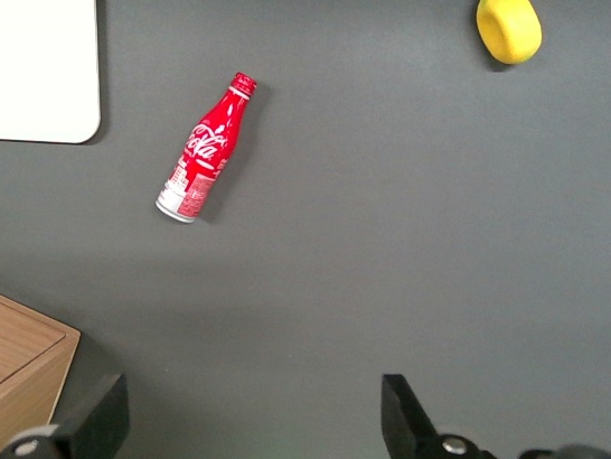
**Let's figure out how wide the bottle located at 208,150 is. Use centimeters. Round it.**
5 cm

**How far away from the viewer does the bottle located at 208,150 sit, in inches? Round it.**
Its depth is about 20 in.

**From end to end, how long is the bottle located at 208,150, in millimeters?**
It's 195 mm long.

